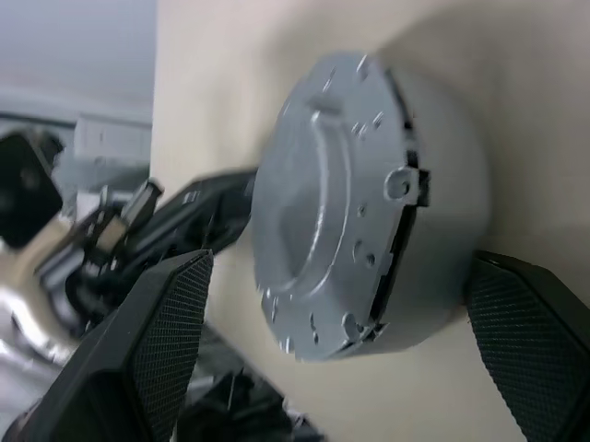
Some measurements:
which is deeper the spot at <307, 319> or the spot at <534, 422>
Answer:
the spot at <307, 319>
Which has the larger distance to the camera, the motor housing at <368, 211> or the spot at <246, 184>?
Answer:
the spot at <246, 184>
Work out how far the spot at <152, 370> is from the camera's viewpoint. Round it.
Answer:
6 cm
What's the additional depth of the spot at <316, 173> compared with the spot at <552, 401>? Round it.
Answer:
3 cm
